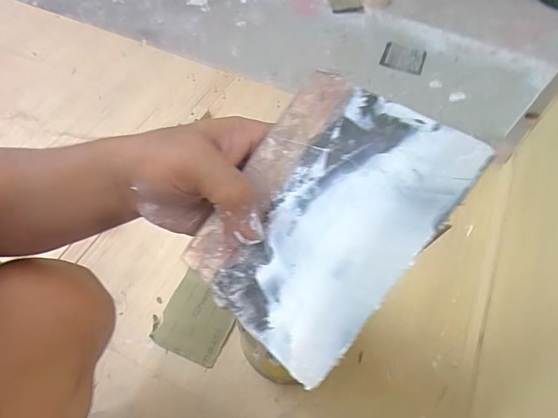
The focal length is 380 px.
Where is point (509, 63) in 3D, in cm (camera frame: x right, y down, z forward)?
(68.7, -43.4, 114.2)

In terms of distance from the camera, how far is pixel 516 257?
543 millimetres

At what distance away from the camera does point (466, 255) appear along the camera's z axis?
0.702 meters

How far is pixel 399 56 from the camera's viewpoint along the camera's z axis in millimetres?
1134

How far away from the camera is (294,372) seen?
0.187 m

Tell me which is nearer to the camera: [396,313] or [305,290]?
[305,290]

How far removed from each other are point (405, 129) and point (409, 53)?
109.1 centimetres

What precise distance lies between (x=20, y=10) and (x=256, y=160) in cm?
124.3

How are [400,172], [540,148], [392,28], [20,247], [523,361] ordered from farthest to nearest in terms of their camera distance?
1. [392,28]
2. [540,148]
3. [523,361]
4. [20,247]
5. [400,172]

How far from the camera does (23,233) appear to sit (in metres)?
0.287

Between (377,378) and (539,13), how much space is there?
1295 mm

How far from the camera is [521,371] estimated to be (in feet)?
1.367

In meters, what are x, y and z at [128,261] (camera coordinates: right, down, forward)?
(-0.257, 0.089, 0.655)

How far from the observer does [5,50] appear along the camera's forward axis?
0.979 meters

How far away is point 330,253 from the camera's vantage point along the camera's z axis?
0.191 meters

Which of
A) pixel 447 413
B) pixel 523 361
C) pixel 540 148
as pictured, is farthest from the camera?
pixel 540 148

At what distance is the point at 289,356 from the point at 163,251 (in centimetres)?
50.5

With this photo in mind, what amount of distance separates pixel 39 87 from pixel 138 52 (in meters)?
0.245

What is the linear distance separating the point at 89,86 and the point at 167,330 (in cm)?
65.4

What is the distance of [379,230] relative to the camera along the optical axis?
186 mm

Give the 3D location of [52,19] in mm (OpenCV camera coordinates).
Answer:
(-615, -516, 1043)

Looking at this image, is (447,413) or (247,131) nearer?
(247,131)

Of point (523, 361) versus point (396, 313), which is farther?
point (396, 313)
